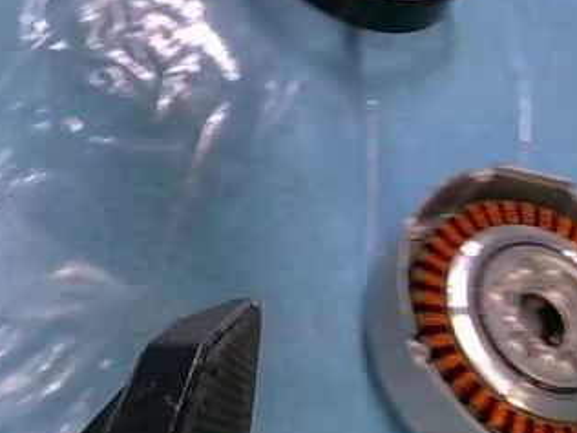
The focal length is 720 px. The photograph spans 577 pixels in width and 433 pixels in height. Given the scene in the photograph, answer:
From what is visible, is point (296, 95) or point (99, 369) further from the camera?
point (296, 95)

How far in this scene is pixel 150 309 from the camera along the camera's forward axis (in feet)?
0.655

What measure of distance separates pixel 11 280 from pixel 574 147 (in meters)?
0.214

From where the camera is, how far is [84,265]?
0.663ft

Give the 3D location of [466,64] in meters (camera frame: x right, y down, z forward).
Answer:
(0.074, -0.062, 0.296)

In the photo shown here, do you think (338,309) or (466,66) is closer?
(338,309)

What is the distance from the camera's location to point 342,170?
24.4 cm

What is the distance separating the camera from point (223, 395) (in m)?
0.082

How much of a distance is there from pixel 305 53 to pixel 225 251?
3.68 inches

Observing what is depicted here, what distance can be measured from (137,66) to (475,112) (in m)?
0.127

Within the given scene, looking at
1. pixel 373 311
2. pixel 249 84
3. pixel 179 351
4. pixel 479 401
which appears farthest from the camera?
pixel 249 84

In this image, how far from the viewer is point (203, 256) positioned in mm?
212

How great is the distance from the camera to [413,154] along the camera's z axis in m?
0.258

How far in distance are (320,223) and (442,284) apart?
0.050m

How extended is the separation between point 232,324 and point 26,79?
169 millimetres

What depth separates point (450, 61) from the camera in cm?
29.3

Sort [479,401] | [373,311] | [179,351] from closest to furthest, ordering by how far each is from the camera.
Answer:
[179,351] < [479,401] < [373,311]

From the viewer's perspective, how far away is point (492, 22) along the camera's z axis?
0.316 metres

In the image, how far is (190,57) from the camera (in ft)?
0.833

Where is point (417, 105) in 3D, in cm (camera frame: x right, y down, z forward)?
(4.9, -4.2, 27.3)

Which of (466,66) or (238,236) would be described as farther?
(466,66)

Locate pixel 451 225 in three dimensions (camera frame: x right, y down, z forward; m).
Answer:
(0.048, 0.003, 0.208)

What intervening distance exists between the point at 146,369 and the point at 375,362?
13.7cm
